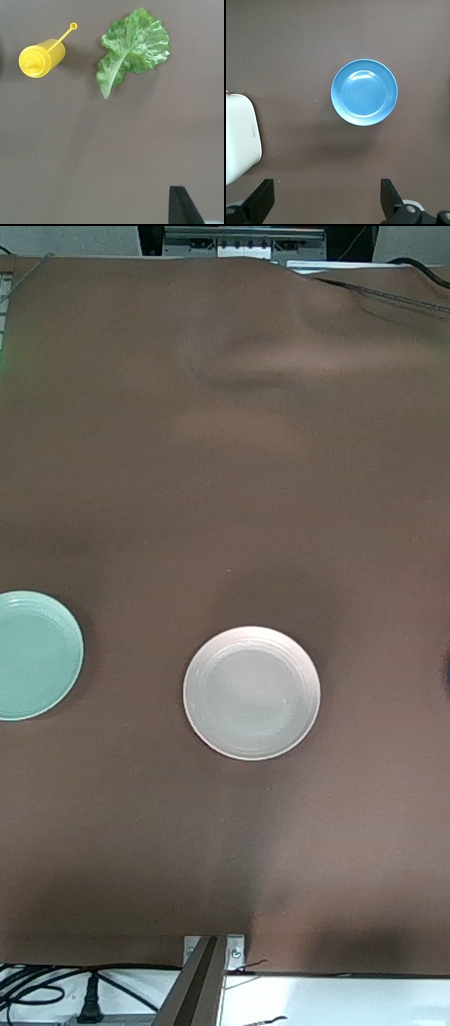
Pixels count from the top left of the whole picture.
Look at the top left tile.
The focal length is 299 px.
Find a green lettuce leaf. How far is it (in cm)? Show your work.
Position in the image: (132, 47)
Endpoints: (97, 68), (163, 26)
Size in the image = √((163 − 97)² + (68 − 26)²) = 78 px
Actual size ≈ 14.3 cm
Depth = focal length × actual size ÷ size in the image = 299 × 14.3 ÷ 78 = 54.8 cm
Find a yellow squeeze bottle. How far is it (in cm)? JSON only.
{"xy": [42, 58], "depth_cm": 42.0}
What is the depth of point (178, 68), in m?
0.570
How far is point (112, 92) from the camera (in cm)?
58.4
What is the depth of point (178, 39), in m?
0.558
